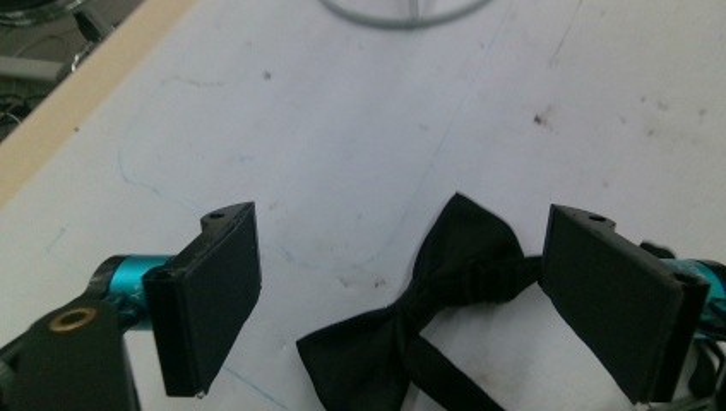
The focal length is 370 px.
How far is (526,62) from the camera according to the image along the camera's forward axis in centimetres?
20.4

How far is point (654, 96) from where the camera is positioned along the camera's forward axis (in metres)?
0.184

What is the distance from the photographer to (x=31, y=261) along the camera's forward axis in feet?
0.629

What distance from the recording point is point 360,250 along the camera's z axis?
0.561 ft

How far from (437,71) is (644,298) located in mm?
170

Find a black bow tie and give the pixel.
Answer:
(446, 290)

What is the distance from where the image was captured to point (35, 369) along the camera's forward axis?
5.1 centimetres

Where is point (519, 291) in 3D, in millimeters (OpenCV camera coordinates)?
(60, 33, 143)

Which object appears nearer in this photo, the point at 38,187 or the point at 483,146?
the point at 483,146

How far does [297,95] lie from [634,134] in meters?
0.175

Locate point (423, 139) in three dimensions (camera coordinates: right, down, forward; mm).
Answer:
(31, -34, 191)

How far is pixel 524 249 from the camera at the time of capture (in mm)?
161

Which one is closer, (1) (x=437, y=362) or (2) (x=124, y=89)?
(1) (x=437, y=362)

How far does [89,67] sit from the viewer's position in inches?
11.02

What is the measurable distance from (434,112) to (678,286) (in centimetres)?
15.1

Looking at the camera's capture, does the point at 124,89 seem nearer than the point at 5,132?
Yes

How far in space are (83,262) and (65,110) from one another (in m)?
0.140

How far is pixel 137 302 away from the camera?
0.072m
